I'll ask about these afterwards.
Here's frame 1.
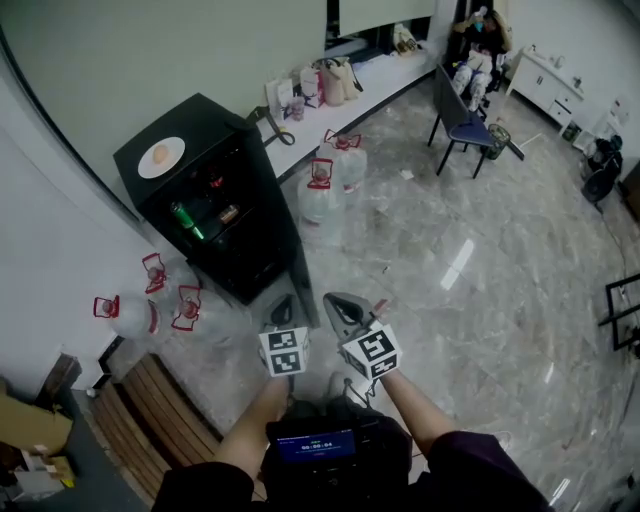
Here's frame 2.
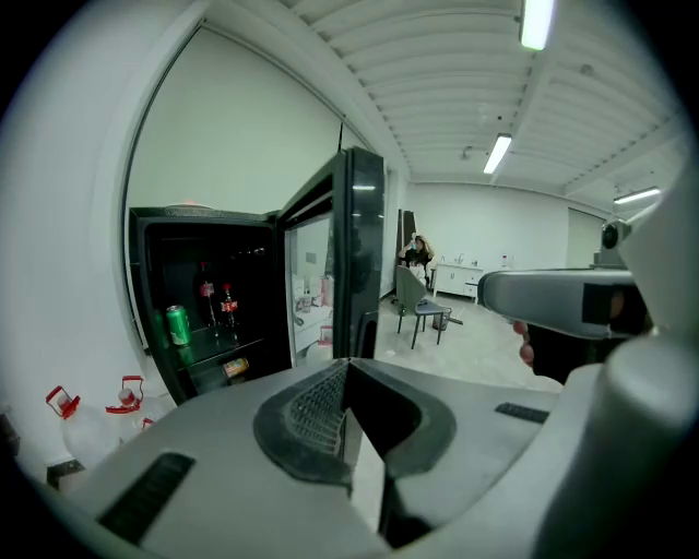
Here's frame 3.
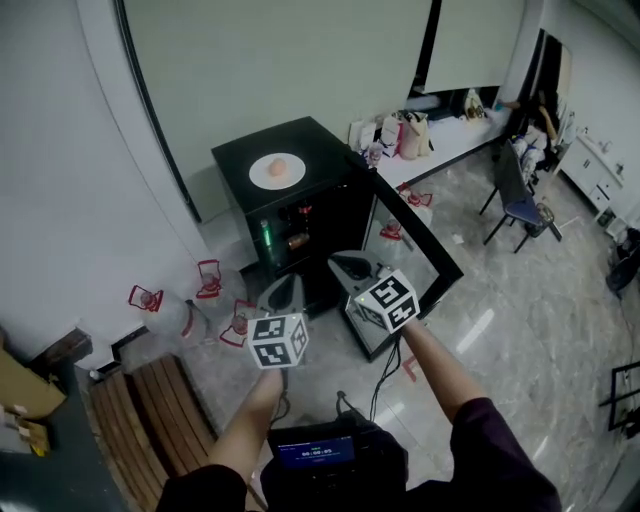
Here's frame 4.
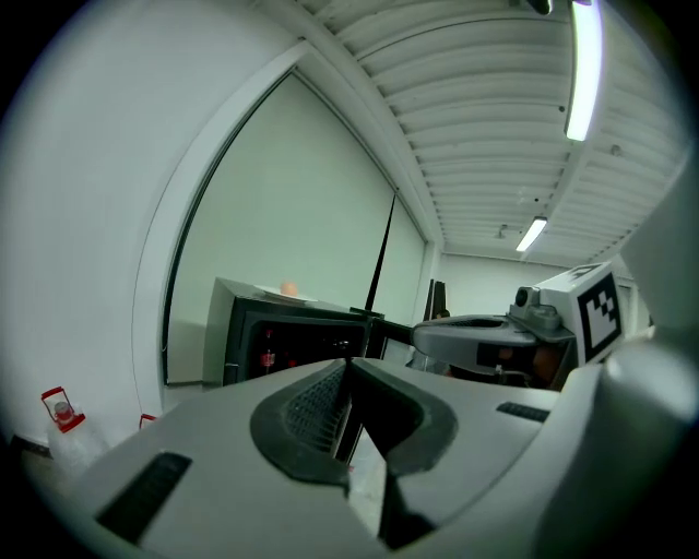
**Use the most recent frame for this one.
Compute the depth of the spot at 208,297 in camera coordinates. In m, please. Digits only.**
0.65

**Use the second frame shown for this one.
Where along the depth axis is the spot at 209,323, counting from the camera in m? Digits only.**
0.56

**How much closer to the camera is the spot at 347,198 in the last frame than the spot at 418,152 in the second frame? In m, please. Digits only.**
1.24

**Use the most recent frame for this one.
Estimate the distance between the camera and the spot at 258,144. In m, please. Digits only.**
0.72

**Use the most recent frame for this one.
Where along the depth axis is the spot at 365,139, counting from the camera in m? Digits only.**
1.40

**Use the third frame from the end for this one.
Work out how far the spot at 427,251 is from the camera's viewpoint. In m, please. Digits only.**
2.58

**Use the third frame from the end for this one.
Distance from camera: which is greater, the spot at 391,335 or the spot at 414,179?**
spot at 414,179

